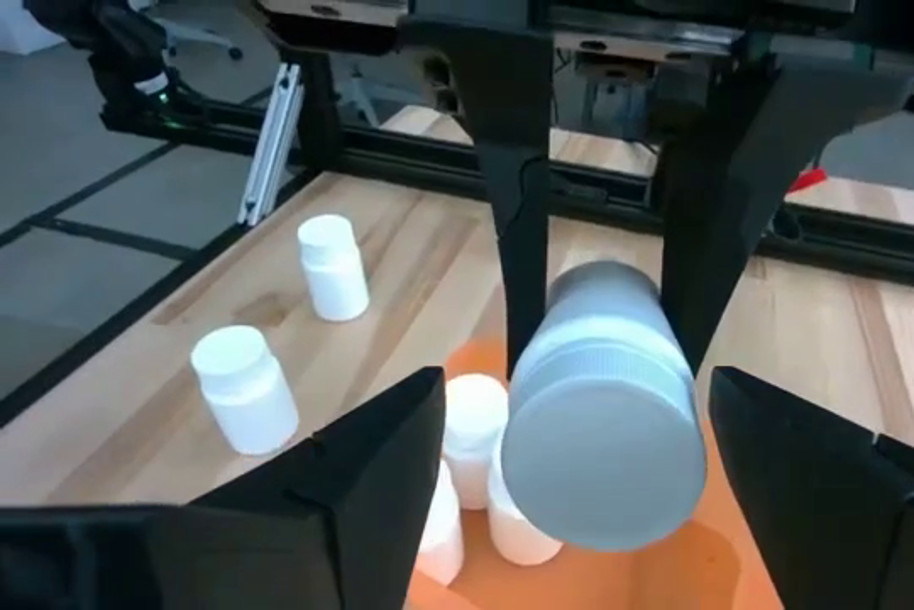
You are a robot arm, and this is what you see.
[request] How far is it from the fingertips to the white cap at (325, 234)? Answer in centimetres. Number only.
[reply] 30.8
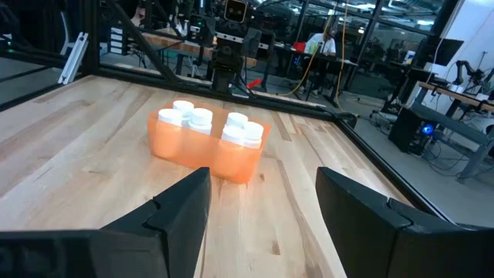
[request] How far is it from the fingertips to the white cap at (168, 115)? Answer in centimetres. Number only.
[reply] 30.8
